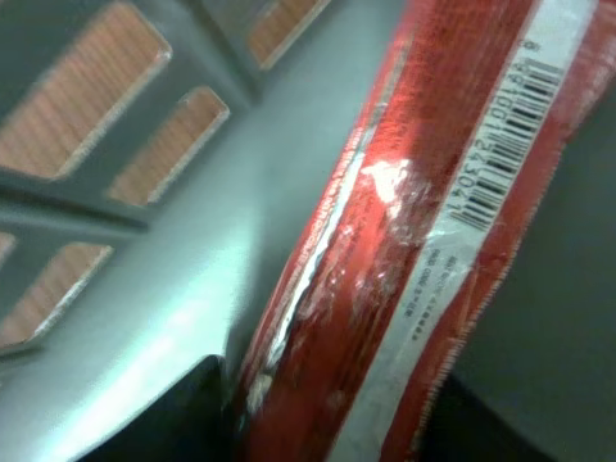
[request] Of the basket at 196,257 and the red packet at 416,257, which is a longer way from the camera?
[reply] Probably the basket.
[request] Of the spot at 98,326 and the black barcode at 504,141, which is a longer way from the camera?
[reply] Probably the spot at 98,326.
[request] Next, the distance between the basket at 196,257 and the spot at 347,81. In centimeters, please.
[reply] My estimate is 5.5 centimeters.
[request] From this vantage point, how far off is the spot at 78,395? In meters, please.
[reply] 0.101 meters, roughly.
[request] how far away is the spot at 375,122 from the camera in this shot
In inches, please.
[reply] Maybe 3.1 inches.
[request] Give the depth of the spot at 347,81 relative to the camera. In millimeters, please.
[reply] It's 99 millimeters away.
